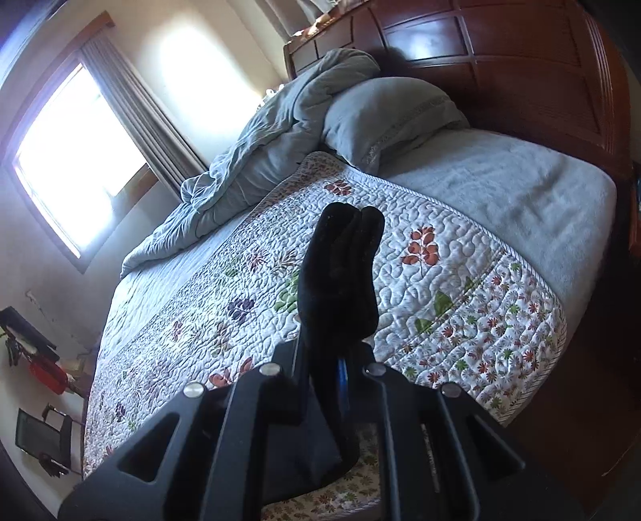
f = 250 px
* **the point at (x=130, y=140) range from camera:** 1.482 m
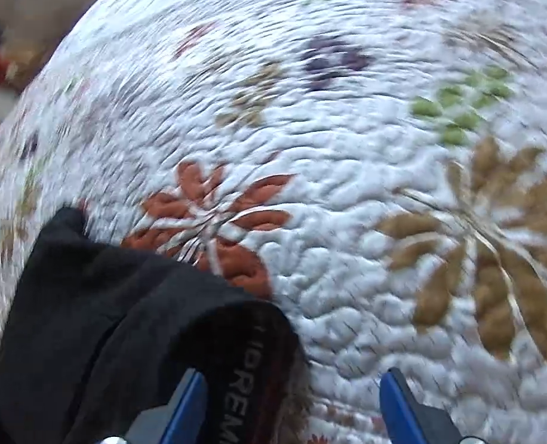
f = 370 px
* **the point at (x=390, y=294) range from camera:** 0.180 m
